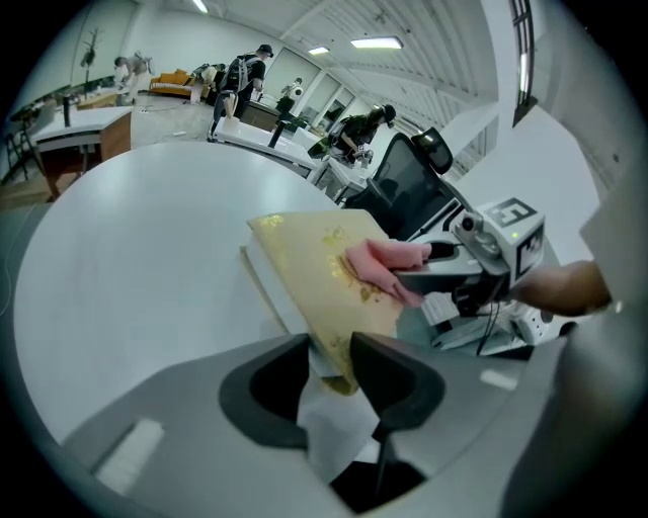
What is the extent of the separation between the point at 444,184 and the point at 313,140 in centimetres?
293.0

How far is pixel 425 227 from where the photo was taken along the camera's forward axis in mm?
1034

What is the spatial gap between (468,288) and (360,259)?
149mm

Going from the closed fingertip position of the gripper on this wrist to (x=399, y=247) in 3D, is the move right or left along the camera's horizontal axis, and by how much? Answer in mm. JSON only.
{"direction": "right", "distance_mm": 68}

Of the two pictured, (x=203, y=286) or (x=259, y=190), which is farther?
(x=259, y=190)

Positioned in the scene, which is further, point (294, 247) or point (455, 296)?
point (455, 296)

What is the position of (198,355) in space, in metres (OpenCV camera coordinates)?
(-0.097, 0.073, 0.082)

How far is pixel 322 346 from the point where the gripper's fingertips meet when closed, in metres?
0.019

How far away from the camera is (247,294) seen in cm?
13.0

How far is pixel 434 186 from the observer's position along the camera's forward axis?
3.064 feet

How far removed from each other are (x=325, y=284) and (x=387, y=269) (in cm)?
7.4

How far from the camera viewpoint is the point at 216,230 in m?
0.144

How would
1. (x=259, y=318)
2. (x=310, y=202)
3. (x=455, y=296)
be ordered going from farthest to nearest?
1. (x=310, y=202)
2. (x=455, y=296)
3. (x=259, y=318)

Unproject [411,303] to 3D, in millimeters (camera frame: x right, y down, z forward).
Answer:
(96, 52, 161)

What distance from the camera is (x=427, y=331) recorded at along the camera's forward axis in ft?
5.239

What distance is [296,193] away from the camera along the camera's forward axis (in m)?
0.281

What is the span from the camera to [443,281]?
0.457ft

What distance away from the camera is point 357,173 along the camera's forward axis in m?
1.653

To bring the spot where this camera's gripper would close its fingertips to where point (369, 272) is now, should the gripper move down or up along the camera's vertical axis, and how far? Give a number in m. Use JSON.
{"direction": "up", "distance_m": 0.039}

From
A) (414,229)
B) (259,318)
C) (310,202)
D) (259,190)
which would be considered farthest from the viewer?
(414,229)

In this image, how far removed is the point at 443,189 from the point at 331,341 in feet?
4.267

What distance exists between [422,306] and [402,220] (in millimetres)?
1299

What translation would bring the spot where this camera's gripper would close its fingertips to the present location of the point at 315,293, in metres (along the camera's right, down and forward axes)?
(-0.019, -0.025, 0.010)

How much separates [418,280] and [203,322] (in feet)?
0.675

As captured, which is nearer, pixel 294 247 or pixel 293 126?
pixel 294 247

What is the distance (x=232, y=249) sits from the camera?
145mm

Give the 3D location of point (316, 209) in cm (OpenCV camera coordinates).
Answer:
(-2.4, -9.6, 29.1)
